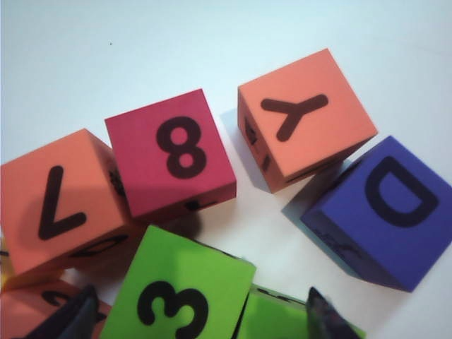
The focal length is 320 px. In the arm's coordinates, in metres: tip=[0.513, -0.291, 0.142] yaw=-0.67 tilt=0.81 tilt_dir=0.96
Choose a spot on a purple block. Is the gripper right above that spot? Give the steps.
Purple block: at (383, 217)
Going straight down, the gripper lands at: (215, 290)
Error right in the image ≈ 0.073 m
Error up in the image ≈ 0.032 m
Image right, in the arm's axes = (cos(yaw), sin(yaw)) = (cos(-0.67), sin(-0.67)) = (0.784, -0.621)
Image up, in the arm's axes = (-sin(yaw), cos(yaw)) = (0.621, 0.784)
Move = error right * image right + error up * image up = 0.073 * (0.784, -0.621) + 0.032 * (0.621, 0.784) = (0.077, -0.020) m
Goal = tip + move = (0.513, -0.291) + (0.077, -0.020) = (0.590, -0.311) m
Length of the move = sqrt(0.077^2 + (-0.020)^2) = 0.080 m
Lined up (within 0.02 m)? 0.080 >= 0.02, so no
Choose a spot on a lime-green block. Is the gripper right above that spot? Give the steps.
Lime-green block: at (184, 289)
Going straight down, the gripper lands at: (215, 290)
Error right in the image ≈ -0.013 m
Error up in the image ≈ 0.000 m
Image right, in the arm's axes = (cos(yaw), sin(yaw)) = (cos(-0.67), sin(-0.67)) = (0.784, -0.621)
Image up, in the arm's axes = (-sin(yaw), cos(yaw)) = (0.621, 0.784)
Move = error right * image right + error up * image up = -0.013 * (0.784, -0.621) + 0.000 * (0.621, 0.784) = (-0.010, 0.008) m
Goal = tip + move = (0.513, -0.291) + (-0.010, 0.008) = (0.503, -0.283) m
Length of the move = sqrt((-0.010)^2 + 0.008^2) = 0.013 m
Lined up (within 0.02 m)? 0.013 < 0.02, so yes
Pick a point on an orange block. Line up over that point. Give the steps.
Orange block: at (304, 120)
Going straight down, the gripper lands at: (215, 290)
Error right in the image ≈ 0.040 m
Error up in the image ≈ 0.077 m
Image right, in the arm's axes = (cos(yaw), sin(yaw)) = (cos(-0.67), sin(-0.67)) = (0.784, -0.621)
Image up, in the arm's axes = (-sin(yaw), cos(yaw)) = (0.621, 0.784)
Move = error right * image right + error up * image up = 0.040 * (0.784, -0.621) + 0.077 * (0.621, 0.784) = (0.079, 0.036) m
Goal = tip + move = (0.513, -0.291) + (0.079, 0.036) = (0.592, -0.255) m
Length of the move = sqrt(0.079^2 + 0.036^2) = 0.087 m
Lined up before moving (within 0.02 m)? 0.087 >= 0.02, so no
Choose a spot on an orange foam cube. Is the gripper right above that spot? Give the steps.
Orange foam cube: at (27, 306)
Going straight down, the gripper lands at: (215, 290)
Error right in the image ≈ -0.079 m
Error up in the image ≈ -0.008 m
Image right, in the arm's axes = (cos(yaw), sin(yaw)) = (cos(-0.67), sin(-0.67)) = (0.784, -0.621)
Image up, in the arm's axes = (-sin(yaw), cos(yaw)) = (0.621, 0.784)
Move = error right * image right + error up * image up = -0.079 * (0.784, -0.621) + (-0.008) * (0.621, 0.784) = (-0.067, 0.043) m
Goal = tip + move = (0.513, -0.291) + (-0.067, 0.043) = (0.446, -0.248) m
Length of the move = sqrt((-0.067)^2 + 0.043^2) = 0.080 m
Lined up (within 0.02 m)? 0.080 >= 0.02, so no
